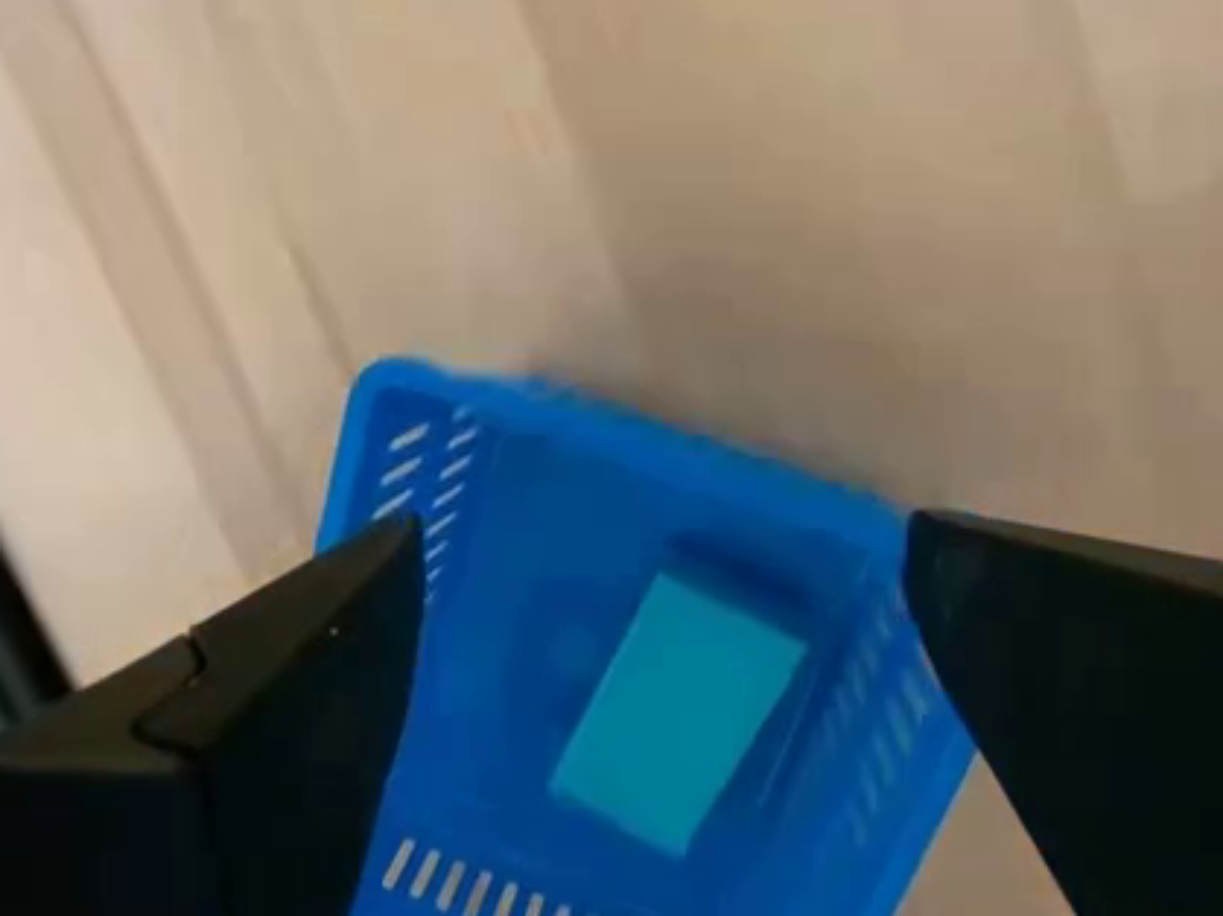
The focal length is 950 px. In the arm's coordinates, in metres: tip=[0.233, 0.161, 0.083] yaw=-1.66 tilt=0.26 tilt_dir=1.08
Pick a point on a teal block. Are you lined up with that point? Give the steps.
Teal block: pixel (699, 675)
Where the gripper would land: (749, 372)
Gap right in the picture ≈ -0.007 m
Gap up in the picture ≈ -0.062 m
Picture right, in the arm's axes = (cos(yaw), sin(yaw)) = (cos(-1.66), sin(-1.66)) = (-0.089, -0.996)
Picture up, in the arm's axes = (-sin(yaw), cos(yaw)) = (0.996, -0.089)
Move = gap right × picture right + gap up × picture up = -0.007 × (-0.089, -0.996) + (-0.062) × (0.996, -0.089) = (-0.061, 0.012) m
Target = tip + move = (0.233, 0.161) + (-0.061, 0.012) = (0.172, 0.173) m
Length of the move = √((-0.061)² + 0.012²) = 0.062 m
Lined up (within 0.02 m)? 0.062 ≥ 0.02, so no
